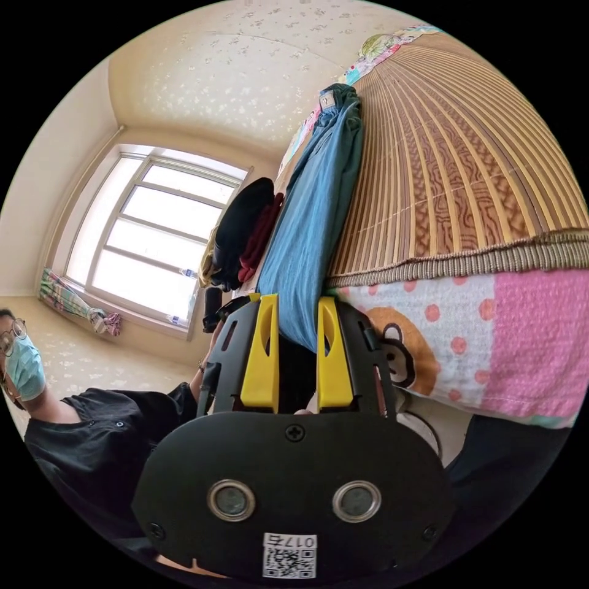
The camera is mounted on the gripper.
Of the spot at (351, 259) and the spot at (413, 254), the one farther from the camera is the spot at (351, 259).
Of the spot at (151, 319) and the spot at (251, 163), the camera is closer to the spot at (151, 319).
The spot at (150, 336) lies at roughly 132.8 cm from the camera.
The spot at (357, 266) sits 13.7 cm from the camera.
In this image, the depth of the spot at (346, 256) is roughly 15.2 cm.
